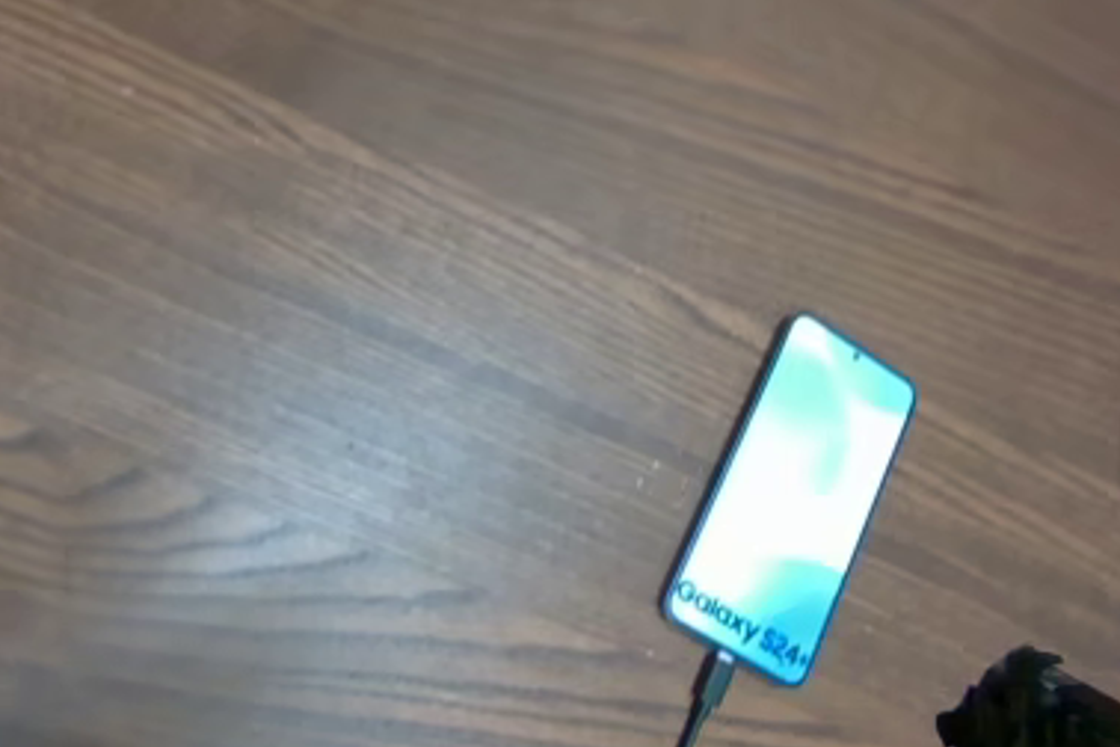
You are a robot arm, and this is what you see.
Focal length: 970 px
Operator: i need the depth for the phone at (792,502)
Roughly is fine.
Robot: 43 cm, roughly.
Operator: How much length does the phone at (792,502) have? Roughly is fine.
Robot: 15 cm, roughly.
